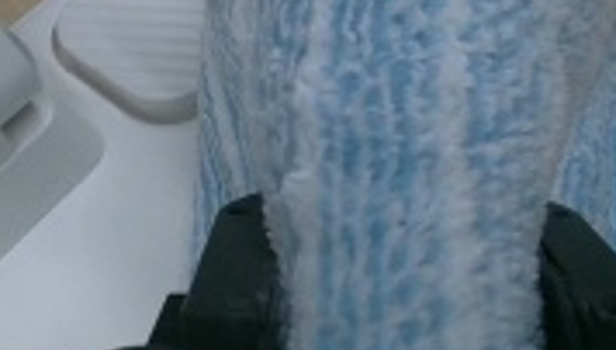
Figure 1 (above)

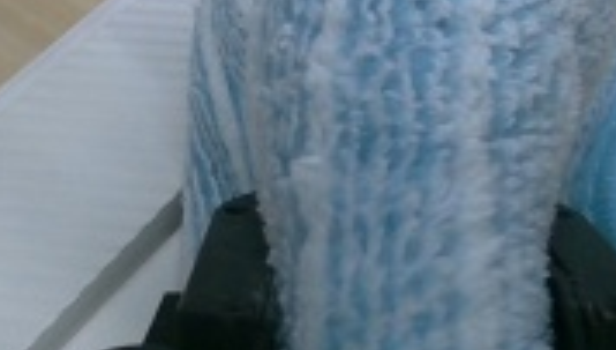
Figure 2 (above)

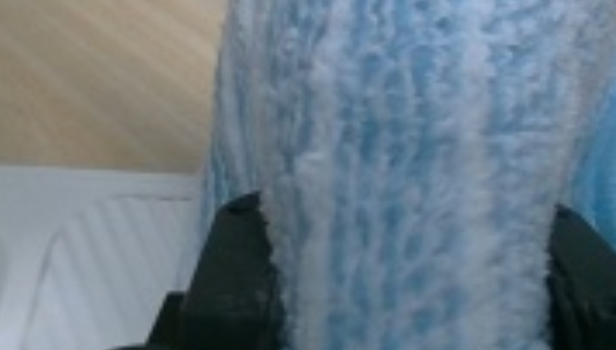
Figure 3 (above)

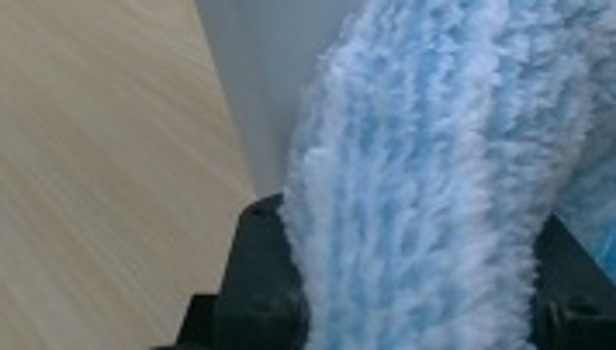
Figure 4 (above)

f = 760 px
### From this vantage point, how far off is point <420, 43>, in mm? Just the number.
82

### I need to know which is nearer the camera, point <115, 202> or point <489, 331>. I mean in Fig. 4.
point <489, 331>

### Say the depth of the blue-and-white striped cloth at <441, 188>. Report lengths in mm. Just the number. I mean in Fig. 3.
74

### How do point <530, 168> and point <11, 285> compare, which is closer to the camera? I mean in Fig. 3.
point <530, 168>

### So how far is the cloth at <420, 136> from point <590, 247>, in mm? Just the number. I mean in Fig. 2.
24

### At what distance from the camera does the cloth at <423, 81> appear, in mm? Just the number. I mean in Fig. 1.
78

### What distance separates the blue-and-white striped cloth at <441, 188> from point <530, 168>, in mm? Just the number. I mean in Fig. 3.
10

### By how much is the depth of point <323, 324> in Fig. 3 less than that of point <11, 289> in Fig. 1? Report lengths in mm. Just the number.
56

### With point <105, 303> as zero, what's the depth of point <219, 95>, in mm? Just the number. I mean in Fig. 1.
-22

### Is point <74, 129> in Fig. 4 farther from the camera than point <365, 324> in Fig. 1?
Yep.

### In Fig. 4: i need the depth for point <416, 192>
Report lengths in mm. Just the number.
75

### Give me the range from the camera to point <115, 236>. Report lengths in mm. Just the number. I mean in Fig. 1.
134

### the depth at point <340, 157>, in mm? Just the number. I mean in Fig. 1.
77

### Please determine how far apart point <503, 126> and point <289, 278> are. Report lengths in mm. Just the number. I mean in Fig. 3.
27

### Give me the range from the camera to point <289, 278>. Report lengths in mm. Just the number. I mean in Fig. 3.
77

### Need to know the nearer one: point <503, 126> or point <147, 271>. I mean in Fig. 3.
point <503, 126>

